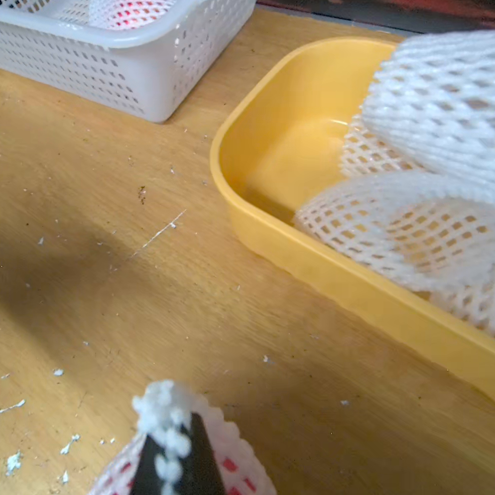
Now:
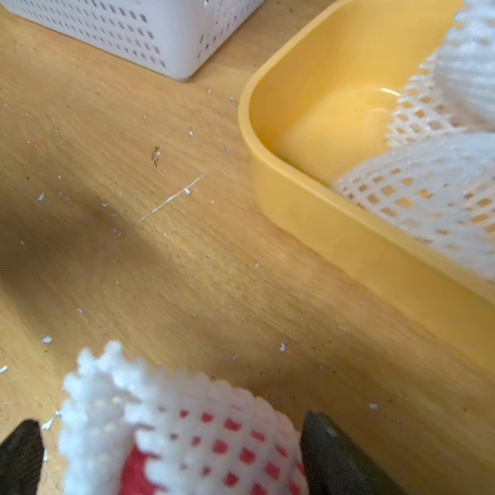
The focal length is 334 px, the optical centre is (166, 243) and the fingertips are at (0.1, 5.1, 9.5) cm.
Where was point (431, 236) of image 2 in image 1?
[369, 260]
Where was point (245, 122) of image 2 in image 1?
[216, 169]
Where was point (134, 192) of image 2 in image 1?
[126, 230]
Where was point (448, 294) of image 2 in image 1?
[391, 306]
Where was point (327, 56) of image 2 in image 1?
[284, 100]
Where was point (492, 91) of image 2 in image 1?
[405, 140]
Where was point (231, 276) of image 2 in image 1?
[217, 299]
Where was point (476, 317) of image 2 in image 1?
[415, 322]
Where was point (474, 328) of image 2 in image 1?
[417, 330]
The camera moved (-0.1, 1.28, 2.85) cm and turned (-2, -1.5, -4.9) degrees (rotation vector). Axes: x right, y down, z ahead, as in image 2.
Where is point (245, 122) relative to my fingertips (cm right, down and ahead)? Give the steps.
Same point in image 1: (216, 169)
Lens distortion: small
Without the rotation = (216, 169) rotated by (2, 1.5, 4.9) degrees = (232, 161)
Parallax in y = 161 − 122 = 39 px
Pixels from centre = 161 − 243 = -82 px
Depth = (focal length × move down − pixels from centre × move ahead) / parallax = (334 × 1.28 − (-82) × 2.85) / 39 = (427.52 − (-233.7)) / 39 = 661.22 / 39 = 17.0 cm
Right of the camera ≈ 4.0 cm
Down from the camera ≈ -5.8 cm
From the fingertips = (right, down, depth) − fingertips = (4.0, -5.8, 17.0) − (0.1, 5.1, 9.5) = (3.9, -10.9, 7.5) cm
Between the fingers? no
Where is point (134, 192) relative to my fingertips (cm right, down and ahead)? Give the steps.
Same point in image 1: (126, 230)
Lens distortion: small, but non-square pixels can throw off triangulation
Depth ≈ 24.7 cm
Right of the camera ≈ -2.3 cm
Down from the camera ≈ -3.5 cm
From the fingertips = (right, down, depth) − fingertips = (-2.3, -3.5, 24.7) − (0.1, 5.1, 9.5) = (-2.4, -8.6, 15.2) cm
Between the fingers? no
